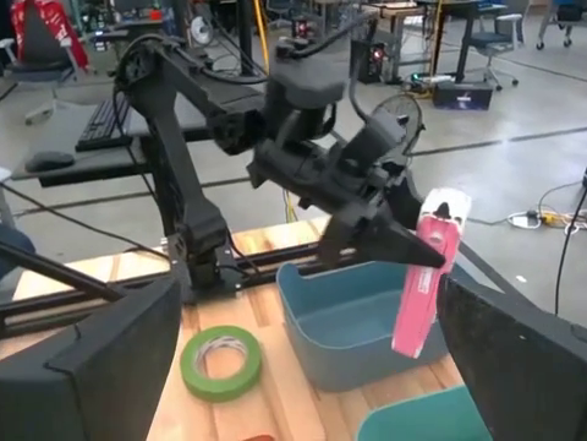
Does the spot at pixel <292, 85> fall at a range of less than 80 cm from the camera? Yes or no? Yes.
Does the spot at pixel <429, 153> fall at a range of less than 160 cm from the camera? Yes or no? No.
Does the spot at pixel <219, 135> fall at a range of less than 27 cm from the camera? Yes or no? No.
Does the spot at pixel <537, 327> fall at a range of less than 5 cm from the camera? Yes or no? No.
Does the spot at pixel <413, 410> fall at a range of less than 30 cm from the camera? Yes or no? No.
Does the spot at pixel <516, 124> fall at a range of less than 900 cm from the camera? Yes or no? Yes.
